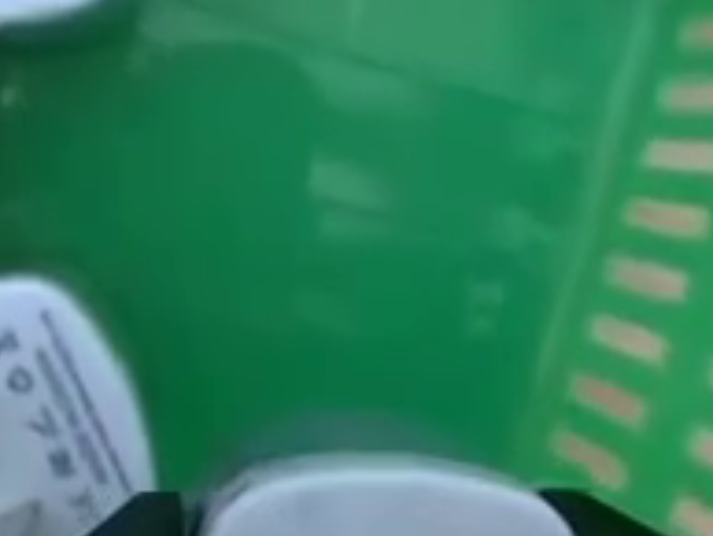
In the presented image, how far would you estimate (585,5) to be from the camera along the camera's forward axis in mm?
145

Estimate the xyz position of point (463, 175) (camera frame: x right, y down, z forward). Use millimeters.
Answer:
(12, -11, 145)

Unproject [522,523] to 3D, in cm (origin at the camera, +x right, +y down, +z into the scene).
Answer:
(1.2, 1.8, 8.7)

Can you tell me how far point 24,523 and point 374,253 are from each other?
5.5 cm

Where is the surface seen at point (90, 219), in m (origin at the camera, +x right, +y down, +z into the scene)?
(-0.031, -0.006, 0.139)

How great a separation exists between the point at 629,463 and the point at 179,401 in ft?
0.171

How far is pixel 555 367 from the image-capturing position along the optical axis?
148 mm

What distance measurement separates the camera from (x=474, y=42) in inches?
5.67

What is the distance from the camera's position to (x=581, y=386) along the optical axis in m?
0.144

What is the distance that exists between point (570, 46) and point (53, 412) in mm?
76

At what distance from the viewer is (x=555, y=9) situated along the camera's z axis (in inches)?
5.70

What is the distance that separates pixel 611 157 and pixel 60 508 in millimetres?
78

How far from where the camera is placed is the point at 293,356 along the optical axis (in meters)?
0.144

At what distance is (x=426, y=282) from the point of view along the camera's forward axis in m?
0.146

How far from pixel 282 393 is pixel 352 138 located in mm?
32

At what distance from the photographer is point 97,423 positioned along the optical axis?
10.9 centimetres

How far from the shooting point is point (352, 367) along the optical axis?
145 mm
